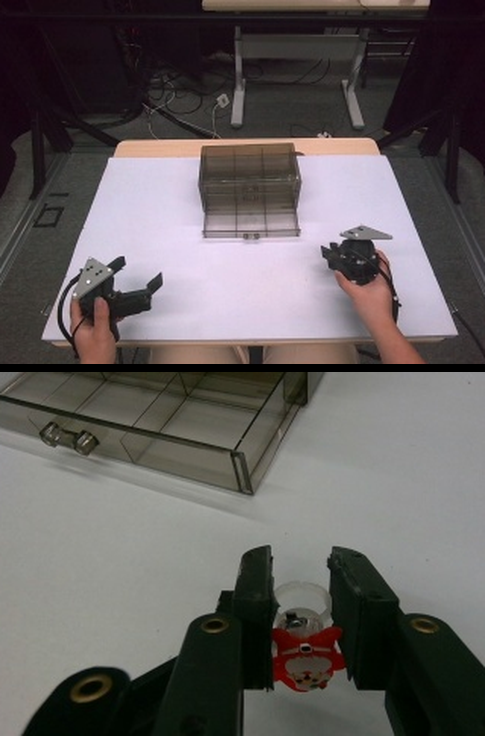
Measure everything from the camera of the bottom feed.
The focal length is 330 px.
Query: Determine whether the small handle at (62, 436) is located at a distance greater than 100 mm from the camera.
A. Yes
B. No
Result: A. Yes
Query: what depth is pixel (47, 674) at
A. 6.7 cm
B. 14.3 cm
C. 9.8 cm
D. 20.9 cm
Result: B. 14.3 cm
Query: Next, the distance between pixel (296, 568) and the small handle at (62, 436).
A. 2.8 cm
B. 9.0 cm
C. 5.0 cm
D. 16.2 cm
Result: D. 16.2 cm
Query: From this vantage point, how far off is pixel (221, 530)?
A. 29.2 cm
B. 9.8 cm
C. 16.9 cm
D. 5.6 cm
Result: C. 16.9 cm
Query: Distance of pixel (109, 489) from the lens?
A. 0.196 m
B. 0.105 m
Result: A. 0.196 m
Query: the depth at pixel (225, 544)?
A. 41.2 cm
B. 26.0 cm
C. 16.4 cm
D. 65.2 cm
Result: C. 16.4 cm
